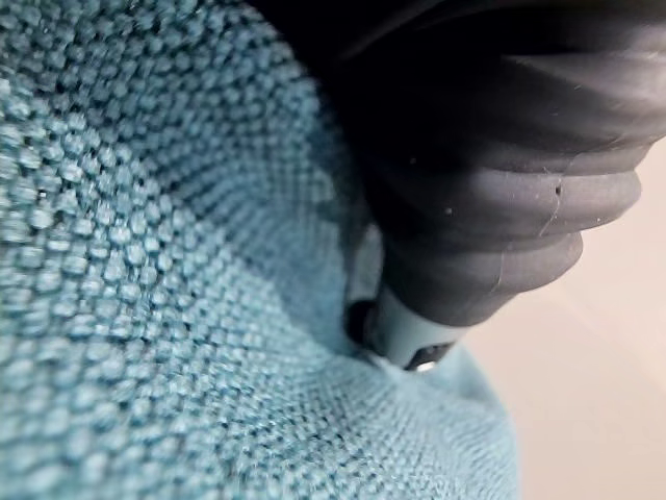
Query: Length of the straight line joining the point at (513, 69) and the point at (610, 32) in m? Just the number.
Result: 0.016
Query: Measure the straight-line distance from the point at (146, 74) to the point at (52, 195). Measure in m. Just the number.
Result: 0.029
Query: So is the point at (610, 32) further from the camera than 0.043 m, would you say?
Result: yes
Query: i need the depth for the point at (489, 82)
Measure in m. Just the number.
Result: 0.066
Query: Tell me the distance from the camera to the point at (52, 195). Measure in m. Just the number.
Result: 0.055
